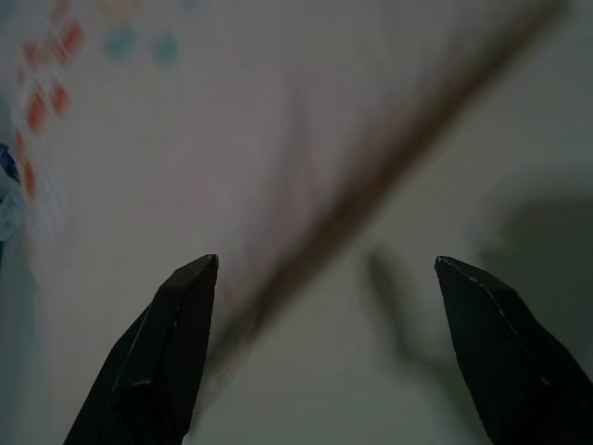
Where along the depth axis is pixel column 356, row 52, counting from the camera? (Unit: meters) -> 0.161 m, roughly.
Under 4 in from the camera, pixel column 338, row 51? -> No
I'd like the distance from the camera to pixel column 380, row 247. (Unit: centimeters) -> Depth: 21.3 cm.
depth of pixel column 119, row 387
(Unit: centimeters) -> Looks like 6.3 cm.
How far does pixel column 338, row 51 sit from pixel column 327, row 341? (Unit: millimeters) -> I'd say 151 mm.
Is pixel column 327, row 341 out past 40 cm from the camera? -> No
